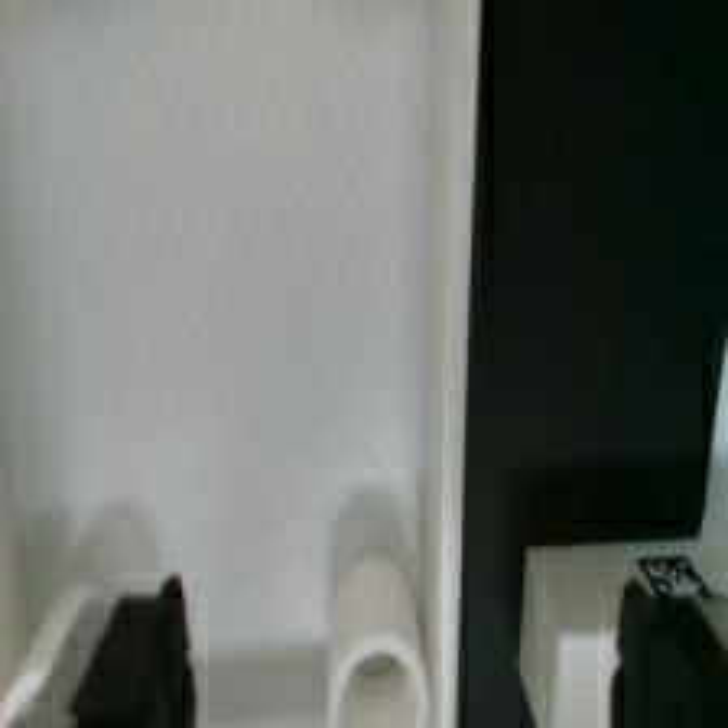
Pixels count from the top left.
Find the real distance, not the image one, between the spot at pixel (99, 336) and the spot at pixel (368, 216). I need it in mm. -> 89 mm.
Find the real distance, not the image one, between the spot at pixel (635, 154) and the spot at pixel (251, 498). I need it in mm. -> 146 mm.
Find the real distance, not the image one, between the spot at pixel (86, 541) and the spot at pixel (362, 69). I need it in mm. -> 128 mm.
